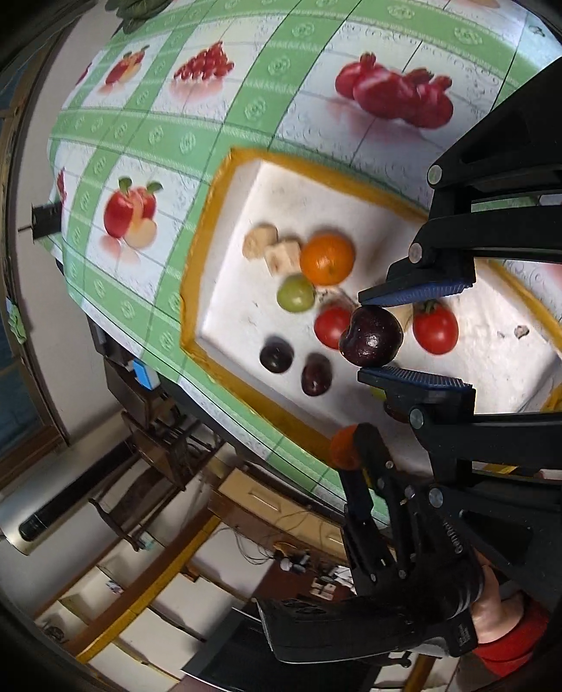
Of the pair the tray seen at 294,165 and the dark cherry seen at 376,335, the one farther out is the tray.
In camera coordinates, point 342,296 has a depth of 0.19 m.
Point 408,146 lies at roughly 0.13 m from the camera.
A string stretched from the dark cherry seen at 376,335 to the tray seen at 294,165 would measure 0.12 m.
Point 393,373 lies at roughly 0.10 m from the camera.
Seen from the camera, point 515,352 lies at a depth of 0.15 m.
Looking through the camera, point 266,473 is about 1.66 m away.
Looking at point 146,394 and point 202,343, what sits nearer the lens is point 202,343.
